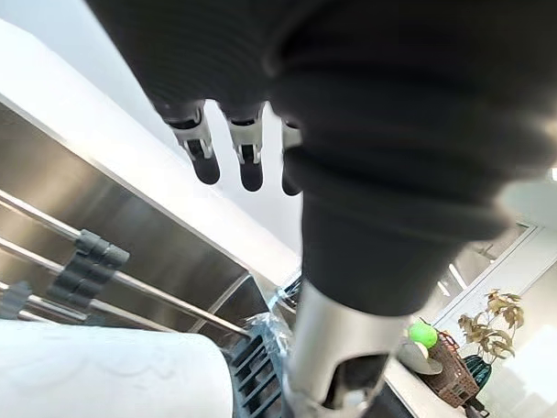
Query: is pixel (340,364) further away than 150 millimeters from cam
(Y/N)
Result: N
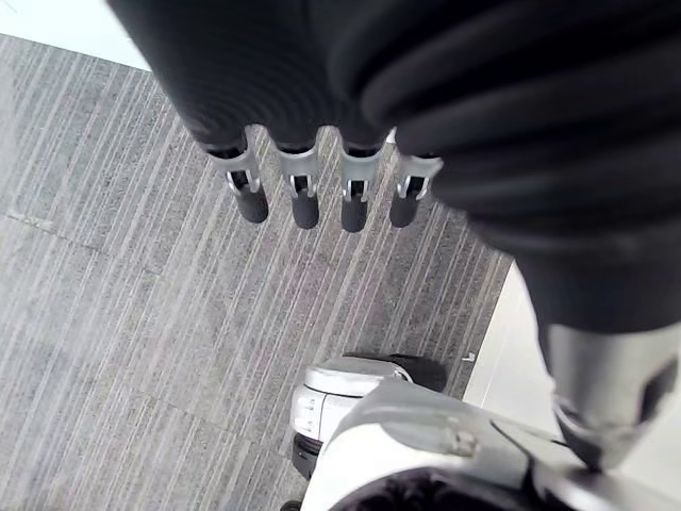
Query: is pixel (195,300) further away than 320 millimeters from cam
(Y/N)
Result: Y
